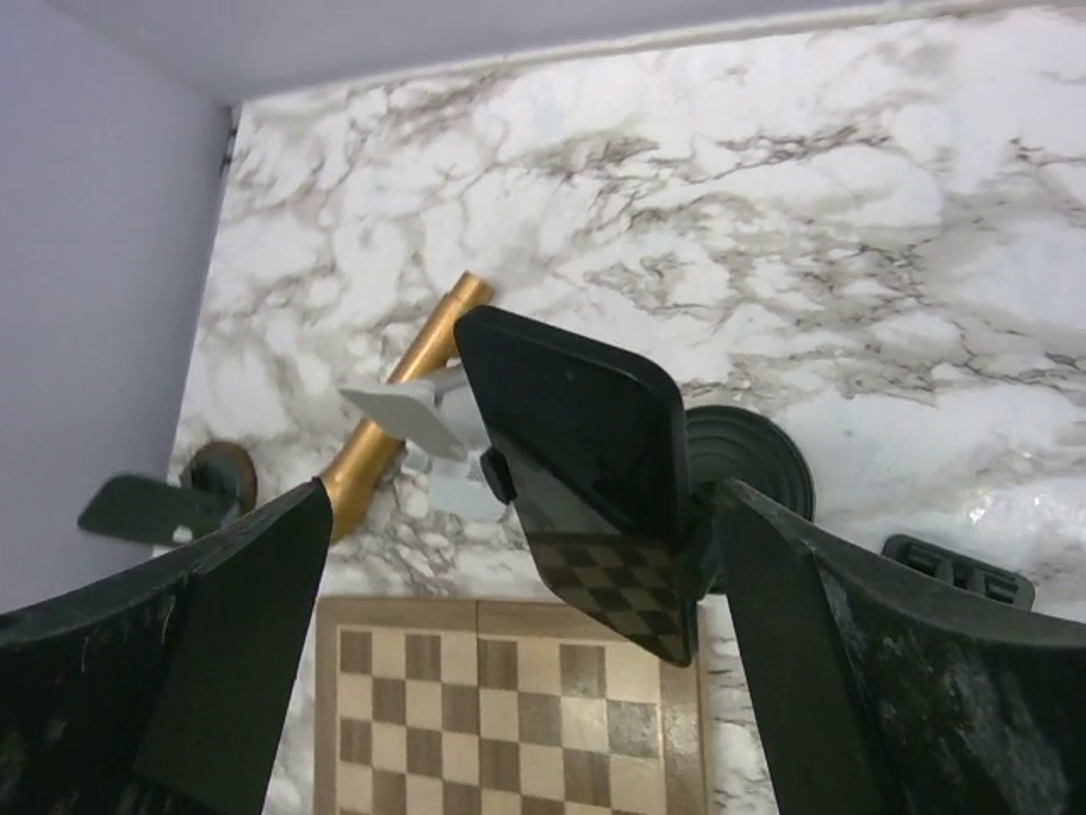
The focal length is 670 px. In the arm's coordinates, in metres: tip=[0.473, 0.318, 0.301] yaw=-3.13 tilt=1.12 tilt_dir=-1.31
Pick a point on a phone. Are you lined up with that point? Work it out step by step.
Phone: at (582, 416)
Where the gripper would land if lowered vertically: (606, 508)
Offset right in the picture ≈ 0.003 m
Offset up in the picture ≈ 0.023 m
Picture right, in the arm's axes = (cos(yaw), sin(yaw)) = (cos(-3.13), sin(-3.13)) = (-1.000, -0.012)
Picture up, in the arm's axes = (-sin(yaw), cos(yaw)) = (0.012, -1.000)
Move = offset right × picture right + offset up × picture up = 0.003 × (-1.000, -0.012) + 0.023 × (0.012, -1.000) = (-0.003, -0.023) m
New position = tip + move = (0.473, 0.318) + (-0.003, -0.023) = (0.470, 0.295) m
Length of the move = √((-0.003)² + (-0.023)²) = 0.023 m
Lined up (within 0.02 m)? 0.023 ≥ 0.02, so no
